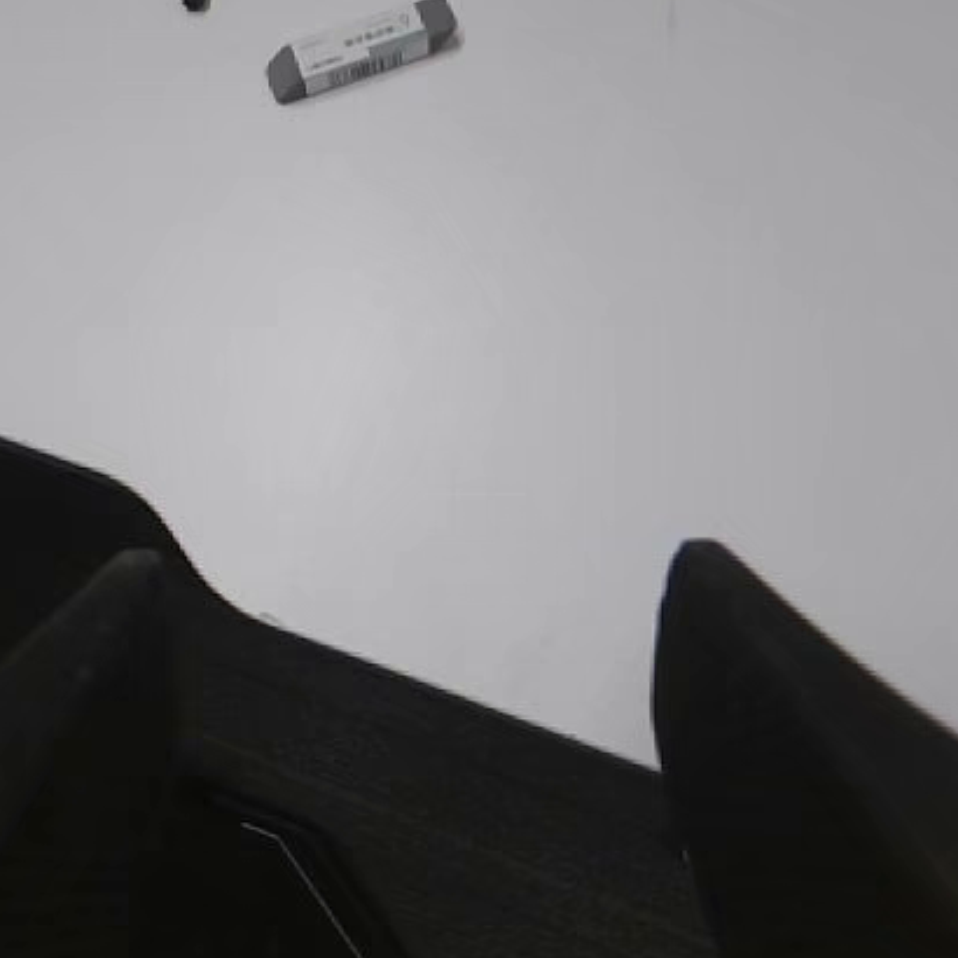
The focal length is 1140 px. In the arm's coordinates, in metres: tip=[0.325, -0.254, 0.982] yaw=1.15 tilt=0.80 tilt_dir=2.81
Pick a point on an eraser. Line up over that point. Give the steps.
Eraser: at (321, 64)
Going straight down, the gripper lands at: (502, 819)
Offset right in the image ~ -0.044 m
Offset up in the image ~ 0.217 m
Image right, in the arm's axes = (cos(yaw), sin(yaw)) = (cos(1.15), sin(1.15)) = (0.408, 0.913)
Image up, in the arm's axes = (-sin(yaw), cos(yaw)) = (-0.913, 0.408)
Move = offset right * image right + offset up * image up = -0.044 * (0.408, 0.913) + 0.217 * (-0.913, 0.408) = (-0.216, 0.048) m
Goal = tip + move = (0.325, -0.254) + (-0.216, 0.048) = (0.109, -0.206) m
Distance to move = sqrt((-0.216)**2 + 0.048**2) = 0.221 m
Lined up to begin with (within 0.02 m)? 0.221 >= 0.02, so no
